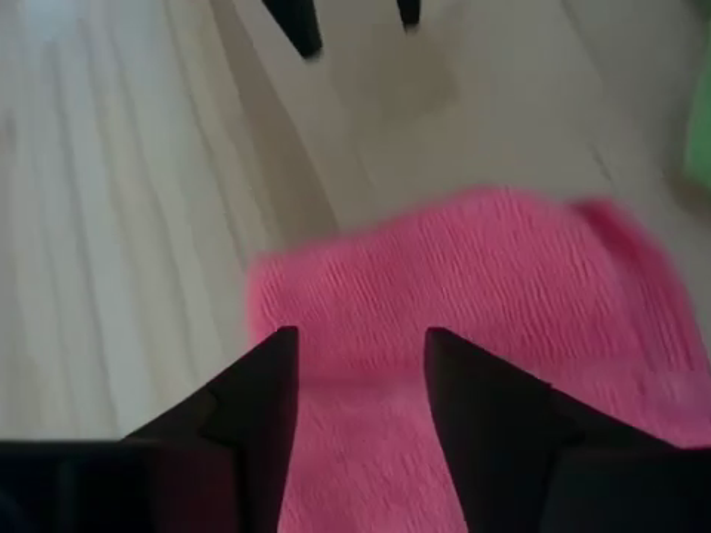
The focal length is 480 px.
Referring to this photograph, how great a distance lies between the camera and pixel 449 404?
0.299 ft

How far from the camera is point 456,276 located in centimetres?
17.1

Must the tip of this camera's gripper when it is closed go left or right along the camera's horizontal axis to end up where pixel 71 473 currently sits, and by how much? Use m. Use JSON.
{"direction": "left", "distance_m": 0.024}

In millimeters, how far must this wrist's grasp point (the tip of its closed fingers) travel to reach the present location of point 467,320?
68

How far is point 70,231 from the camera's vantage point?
0.264 meters

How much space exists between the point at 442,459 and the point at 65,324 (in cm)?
21.1

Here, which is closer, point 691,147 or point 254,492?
point 254,492

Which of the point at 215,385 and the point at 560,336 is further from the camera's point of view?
the point at 560,336

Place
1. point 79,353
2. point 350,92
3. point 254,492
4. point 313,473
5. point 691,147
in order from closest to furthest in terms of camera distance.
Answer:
1. point 254,492
2. point 691,147
3. point 313,473
4. point 350,92
5. point 79,353

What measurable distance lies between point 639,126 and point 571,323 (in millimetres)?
76

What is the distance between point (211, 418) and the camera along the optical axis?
0.208ft

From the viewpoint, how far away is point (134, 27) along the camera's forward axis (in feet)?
0.904

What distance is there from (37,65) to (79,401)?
0.223m

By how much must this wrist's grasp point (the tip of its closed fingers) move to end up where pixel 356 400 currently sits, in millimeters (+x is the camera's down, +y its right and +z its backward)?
(29, -4, -64)

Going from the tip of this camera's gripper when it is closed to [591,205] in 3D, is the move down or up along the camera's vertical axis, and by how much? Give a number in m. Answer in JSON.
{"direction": "up", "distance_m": 0.041}

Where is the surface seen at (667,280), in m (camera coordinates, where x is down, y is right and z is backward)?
(0.004, 0.098, -0.155)

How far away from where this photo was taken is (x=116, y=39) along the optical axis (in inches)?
11.01

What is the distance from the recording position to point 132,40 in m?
0.274

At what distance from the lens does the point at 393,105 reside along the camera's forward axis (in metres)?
0.207

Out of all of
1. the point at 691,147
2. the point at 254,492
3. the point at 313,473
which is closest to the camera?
the point at 254,492

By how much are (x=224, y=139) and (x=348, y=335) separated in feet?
0.405

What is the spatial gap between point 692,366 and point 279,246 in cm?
15.6

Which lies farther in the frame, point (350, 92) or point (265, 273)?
point (350, 92)

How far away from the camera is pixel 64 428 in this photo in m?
0.241

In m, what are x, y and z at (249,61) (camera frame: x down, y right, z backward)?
(-0.104, -0.054, -0.240)

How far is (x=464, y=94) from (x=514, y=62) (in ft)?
0.071

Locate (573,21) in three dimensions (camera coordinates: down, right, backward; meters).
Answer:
(-0.094, 0.083, -0.187)
